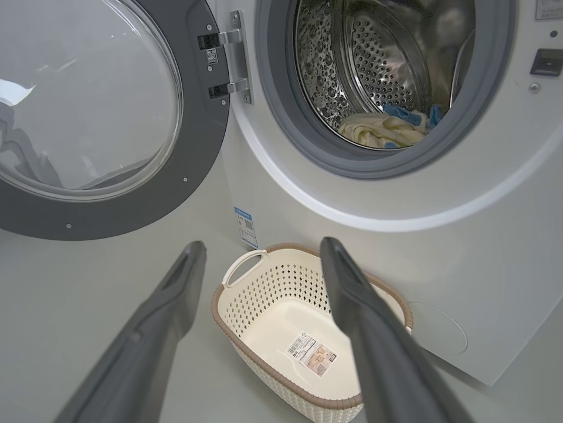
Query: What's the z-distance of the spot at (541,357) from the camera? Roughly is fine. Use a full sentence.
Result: The estimated depth of the spot at (541,357) from the camera is 50 cm.
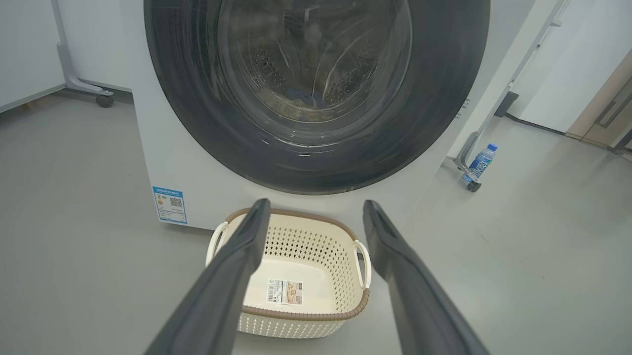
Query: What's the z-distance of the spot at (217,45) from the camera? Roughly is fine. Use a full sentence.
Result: The estimated depth of the spot at (217,45) from the camera is 37 cm.
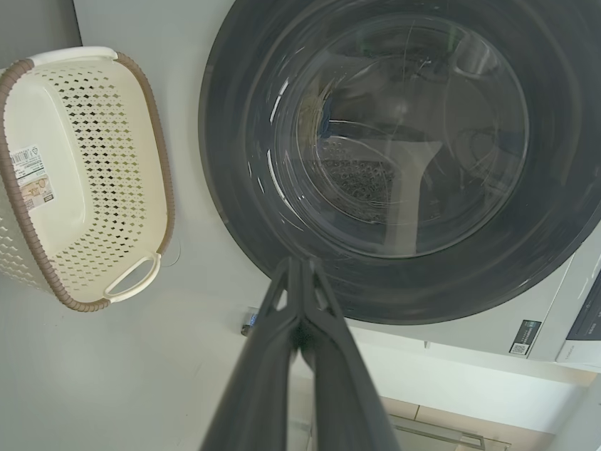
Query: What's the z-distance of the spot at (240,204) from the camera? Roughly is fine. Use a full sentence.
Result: The estimated depth of the spot at (240,204) from the camera is 46 cm.
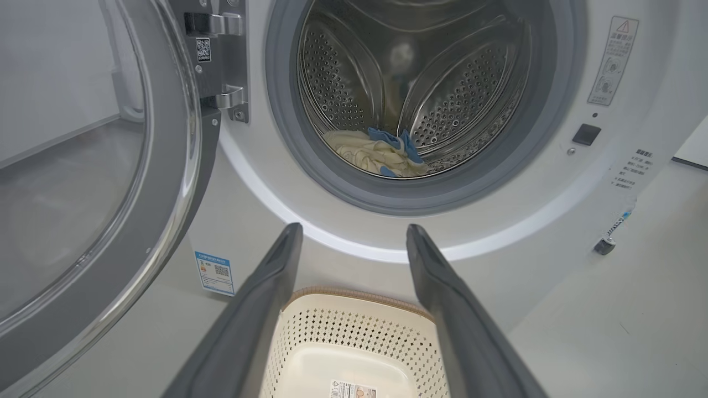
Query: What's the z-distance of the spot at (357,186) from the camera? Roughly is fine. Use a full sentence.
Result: The estimated depth of the spot at (357,186) from the camera is 37 cm.
